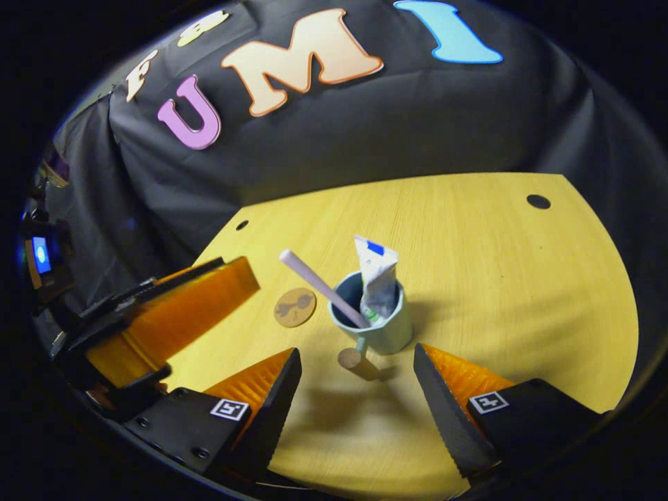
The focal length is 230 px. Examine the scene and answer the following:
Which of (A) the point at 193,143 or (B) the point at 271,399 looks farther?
(A) the point at 193,143

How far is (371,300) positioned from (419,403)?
0.480ft

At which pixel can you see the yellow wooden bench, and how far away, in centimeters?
[500,277], 23.8 centimeters

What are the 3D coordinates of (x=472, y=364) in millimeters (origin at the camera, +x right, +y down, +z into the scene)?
(78, 75, 94)

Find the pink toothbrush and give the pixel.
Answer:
[319, 283]

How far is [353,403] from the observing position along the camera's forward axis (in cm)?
20.2

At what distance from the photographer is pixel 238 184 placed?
695mm

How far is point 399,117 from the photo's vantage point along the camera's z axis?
0.413 meters

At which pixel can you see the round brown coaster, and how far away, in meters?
(294, 307), 0.353 meters

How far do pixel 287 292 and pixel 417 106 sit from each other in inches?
20.60

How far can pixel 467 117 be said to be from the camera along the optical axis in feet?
1.150

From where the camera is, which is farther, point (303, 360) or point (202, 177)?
point (202, 177)

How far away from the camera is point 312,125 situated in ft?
1.599

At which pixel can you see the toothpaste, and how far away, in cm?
[377, 277], 16.8 cm

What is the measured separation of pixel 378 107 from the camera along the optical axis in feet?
1.335

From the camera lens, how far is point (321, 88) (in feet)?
1.317

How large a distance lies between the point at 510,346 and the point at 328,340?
23.5 centimetres

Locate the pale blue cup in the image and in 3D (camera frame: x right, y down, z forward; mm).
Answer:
(390, 333), at (51, 88, 190)

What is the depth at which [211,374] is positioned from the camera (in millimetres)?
307

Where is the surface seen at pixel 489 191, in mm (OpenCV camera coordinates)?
(325, -148, 374)

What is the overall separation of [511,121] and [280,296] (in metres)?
0.665

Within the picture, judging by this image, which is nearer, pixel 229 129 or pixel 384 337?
pixel 384 337
